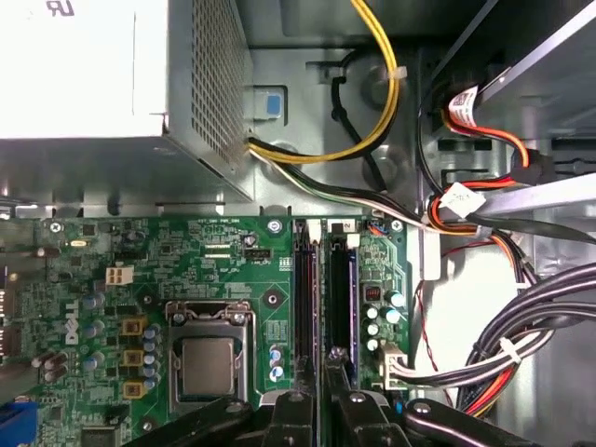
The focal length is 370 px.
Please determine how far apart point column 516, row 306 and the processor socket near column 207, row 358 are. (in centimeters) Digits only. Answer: 16.4
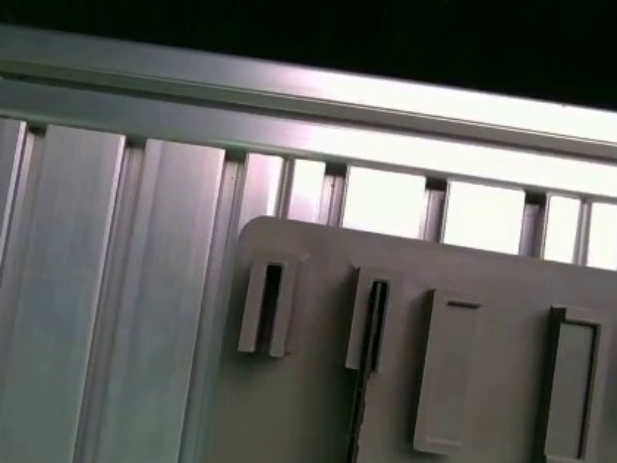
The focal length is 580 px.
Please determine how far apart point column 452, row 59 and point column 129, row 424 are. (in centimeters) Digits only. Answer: 87.7
